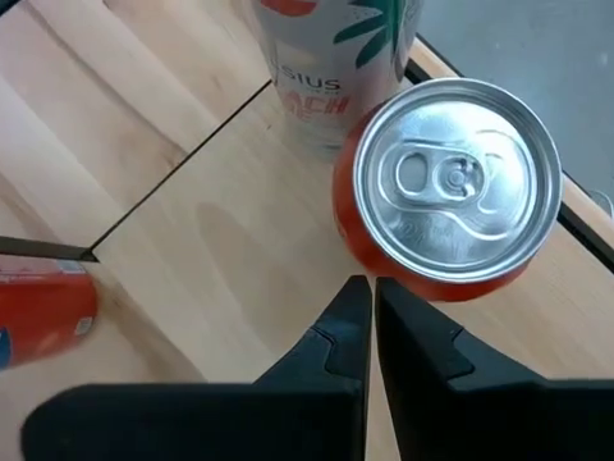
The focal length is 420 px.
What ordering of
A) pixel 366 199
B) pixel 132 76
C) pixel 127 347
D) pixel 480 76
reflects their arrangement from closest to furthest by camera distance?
pixel 366 199
pixel 127 347
pixel 132 76
pixel 480 76

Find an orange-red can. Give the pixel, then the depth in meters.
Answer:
(458, 179), 0.115 meters

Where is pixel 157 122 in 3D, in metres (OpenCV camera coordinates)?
(-0.102, -0.075, 0.294)

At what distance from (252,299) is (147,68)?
18.5cm

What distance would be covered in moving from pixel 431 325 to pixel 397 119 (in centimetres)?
6.4

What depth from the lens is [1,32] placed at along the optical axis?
1.026 ft

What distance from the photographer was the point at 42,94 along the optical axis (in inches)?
11.98

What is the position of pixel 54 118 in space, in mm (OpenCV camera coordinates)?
(-175, -78, 302)

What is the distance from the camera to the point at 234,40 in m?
0.294

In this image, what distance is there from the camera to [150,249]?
237 millimetres

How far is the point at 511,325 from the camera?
214mm

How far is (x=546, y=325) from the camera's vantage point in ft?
0.696

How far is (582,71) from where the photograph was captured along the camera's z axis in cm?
106.5

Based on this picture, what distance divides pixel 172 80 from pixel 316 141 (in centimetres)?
15.0

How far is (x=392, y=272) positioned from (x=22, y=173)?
28.9 cm

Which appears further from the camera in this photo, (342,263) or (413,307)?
(342,263)

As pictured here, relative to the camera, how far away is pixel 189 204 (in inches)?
9.34
